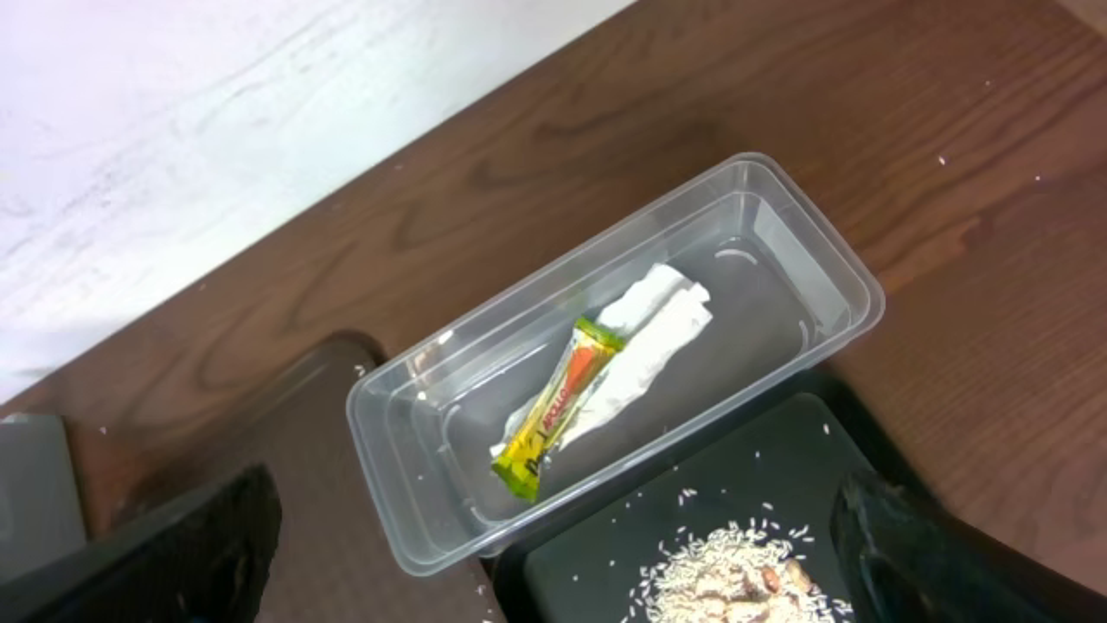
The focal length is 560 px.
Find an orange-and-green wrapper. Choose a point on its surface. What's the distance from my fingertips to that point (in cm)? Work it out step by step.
Where the fingertips would meet: pixel (547, 514), depth ≈ 9.5 cm
Orange-and-green wrapper: pixel (594, 346), depth ≈ 42.3 cm
Ahead = object depth - fingertip depth = 42.3 - 9.5 = 32.8 cm
Right of the fingertips ≈ 3.5 cm
Down from the fingertips ≈ -0.6 cm
Distance = √(ahead² + right² + down²) = √(32.8² + 3.5² + (-0.6)²) = 33.0 cm
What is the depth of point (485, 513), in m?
0.427
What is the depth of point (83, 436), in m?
0.560
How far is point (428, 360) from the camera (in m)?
0.398
